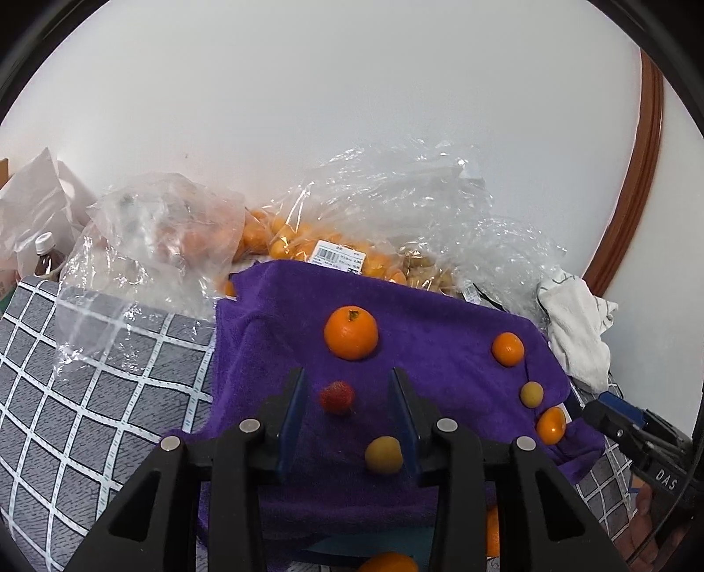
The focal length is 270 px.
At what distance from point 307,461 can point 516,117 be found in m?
0.508

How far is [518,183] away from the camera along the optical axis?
0.360 m

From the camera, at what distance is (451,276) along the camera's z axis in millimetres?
321

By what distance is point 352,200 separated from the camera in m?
0.322

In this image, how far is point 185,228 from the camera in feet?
0.708

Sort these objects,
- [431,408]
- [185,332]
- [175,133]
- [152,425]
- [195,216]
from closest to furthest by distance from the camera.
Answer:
1. [431,408]
2. [152,425]
3. [185,332]
4. [195,216]
5. [175,133]

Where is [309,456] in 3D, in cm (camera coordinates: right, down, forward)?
(-2.1, 8.4, 13.1)

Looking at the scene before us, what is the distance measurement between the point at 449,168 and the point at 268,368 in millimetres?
357

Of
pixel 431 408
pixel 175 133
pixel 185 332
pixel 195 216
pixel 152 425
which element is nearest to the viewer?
pixel 431 408

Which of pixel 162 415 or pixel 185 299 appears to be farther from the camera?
pixel 185 299

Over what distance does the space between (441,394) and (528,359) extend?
157 mm

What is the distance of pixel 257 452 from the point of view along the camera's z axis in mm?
69

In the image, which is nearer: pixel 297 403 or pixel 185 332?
pixel 297 403

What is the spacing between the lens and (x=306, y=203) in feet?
1.001

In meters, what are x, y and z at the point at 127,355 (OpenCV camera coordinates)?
(-0.162, 0.037, 0.147)

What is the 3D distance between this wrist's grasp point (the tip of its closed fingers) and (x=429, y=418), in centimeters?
5.6

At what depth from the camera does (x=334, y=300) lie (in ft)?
0.809

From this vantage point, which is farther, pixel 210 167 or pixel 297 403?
pixel 210 167

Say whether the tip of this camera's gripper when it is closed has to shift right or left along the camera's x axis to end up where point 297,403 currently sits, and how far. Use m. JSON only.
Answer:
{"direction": "left", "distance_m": 0.018}

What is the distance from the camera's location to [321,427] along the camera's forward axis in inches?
6.08

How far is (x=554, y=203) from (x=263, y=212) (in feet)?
1.694

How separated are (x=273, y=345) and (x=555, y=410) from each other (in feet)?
0.857

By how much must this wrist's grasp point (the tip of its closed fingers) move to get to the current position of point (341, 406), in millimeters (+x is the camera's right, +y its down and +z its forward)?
(-4, 29, 32)

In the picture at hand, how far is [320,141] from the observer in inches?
12.18

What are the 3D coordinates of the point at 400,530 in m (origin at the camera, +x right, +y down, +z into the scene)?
(0.026, 0.111, 0.097)

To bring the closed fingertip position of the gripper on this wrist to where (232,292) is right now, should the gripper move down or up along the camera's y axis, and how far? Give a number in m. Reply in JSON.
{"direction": "up", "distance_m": 0.046}

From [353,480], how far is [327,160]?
32.3 centimetres
